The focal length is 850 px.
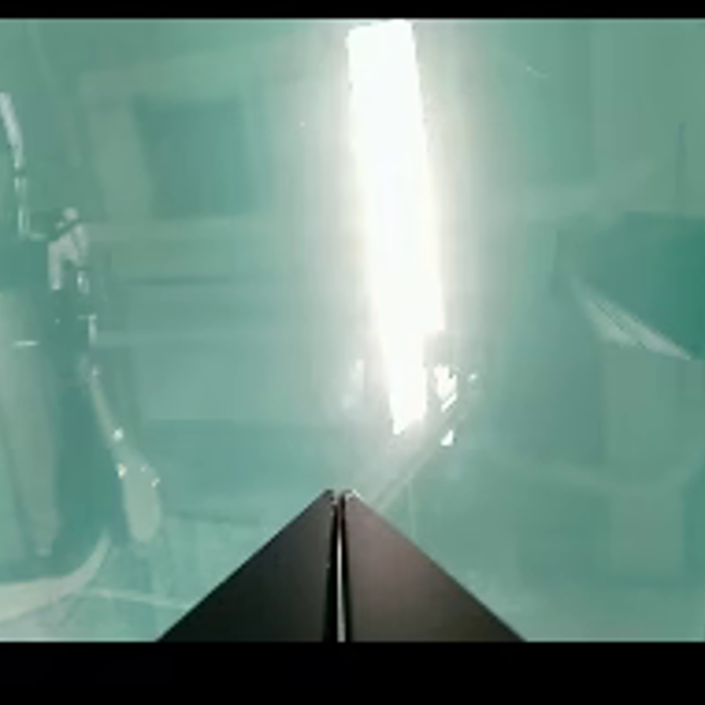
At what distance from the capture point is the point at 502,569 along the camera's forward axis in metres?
0.289

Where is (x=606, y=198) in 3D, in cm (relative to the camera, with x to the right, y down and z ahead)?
(7.0, -4.3, 24.3)

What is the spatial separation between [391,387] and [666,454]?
0.280ft

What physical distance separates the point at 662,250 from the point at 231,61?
0.462 feet

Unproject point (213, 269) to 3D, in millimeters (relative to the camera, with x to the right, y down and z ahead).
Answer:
(-48, -29, 292)

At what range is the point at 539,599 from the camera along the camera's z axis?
0.287 meters

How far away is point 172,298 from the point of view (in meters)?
0.301

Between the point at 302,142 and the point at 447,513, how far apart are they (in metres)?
0.132

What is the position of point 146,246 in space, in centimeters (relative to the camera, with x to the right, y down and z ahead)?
(-7.3, -3.7, 29.8)

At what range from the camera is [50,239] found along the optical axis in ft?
1.014

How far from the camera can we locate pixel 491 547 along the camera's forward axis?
0.945 feet

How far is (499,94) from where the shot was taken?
24.4cm

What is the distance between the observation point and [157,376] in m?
0.313

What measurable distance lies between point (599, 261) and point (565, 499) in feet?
0.252

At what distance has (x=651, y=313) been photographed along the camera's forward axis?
0.248 metres

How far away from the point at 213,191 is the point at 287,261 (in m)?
0.035

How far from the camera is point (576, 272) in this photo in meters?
0.252

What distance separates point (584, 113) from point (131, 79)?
145 millimetres
